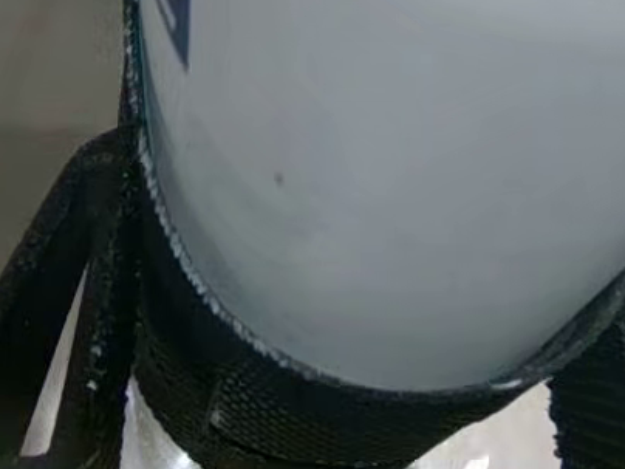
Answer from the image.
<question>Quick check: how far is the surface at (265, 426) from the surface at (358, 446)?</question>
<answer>Looks like 0.009 m.</answer>
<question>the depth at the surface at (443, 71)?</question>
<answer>About 0.050 m.</answer>
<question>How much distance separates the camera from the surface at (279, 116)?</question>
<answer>Estimated at 0.058 m.</answer>
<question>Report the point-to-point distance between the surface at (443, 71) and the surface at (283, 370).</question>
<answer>roughly 0.039 m</answer>
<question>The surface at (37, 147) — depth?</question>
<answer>Its depth is about 0.254 m.</answer>
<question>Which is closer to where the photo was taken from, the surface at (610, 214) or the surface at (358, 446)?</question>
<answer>The surface at (610, 214) is nearer the lens.</answer>
